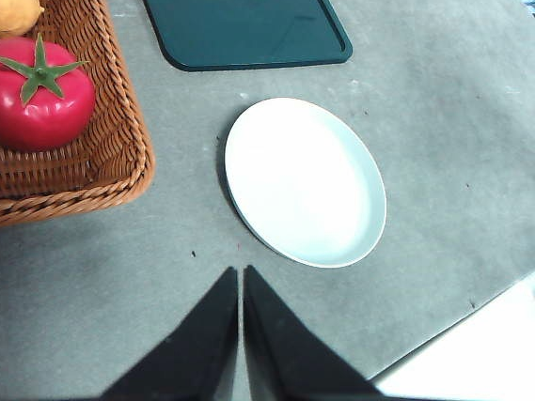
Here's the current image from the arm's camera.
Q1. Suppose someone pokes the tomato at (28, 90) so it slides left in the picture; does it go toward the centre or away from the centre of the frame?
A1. away from the centre

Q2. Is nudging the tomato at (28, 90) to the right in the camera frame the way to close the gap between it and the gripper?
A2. yes

